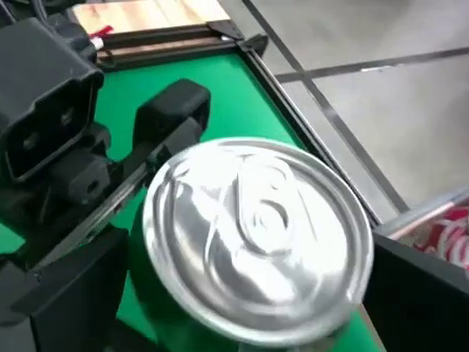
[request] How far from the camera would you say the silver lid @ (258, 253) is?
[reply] approx. 2.7 in
